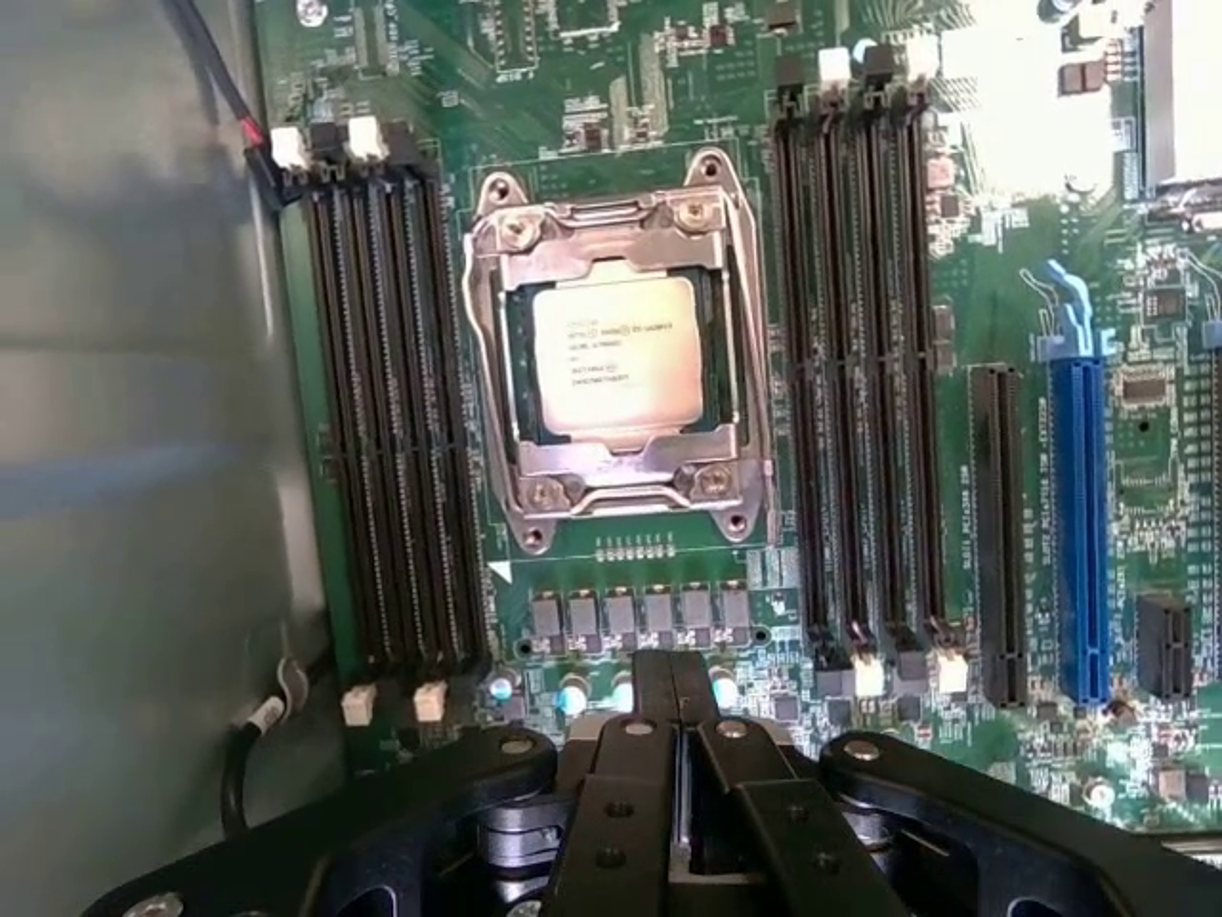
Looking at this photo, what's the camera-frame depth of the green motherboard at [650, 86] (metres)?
0.194 m
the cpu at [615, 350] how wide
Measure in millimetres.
44 mm
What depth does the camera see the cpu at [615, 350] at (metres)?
0.195 m
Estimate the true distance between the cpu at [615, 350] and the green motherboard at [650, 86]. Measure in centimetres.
6.9 cm
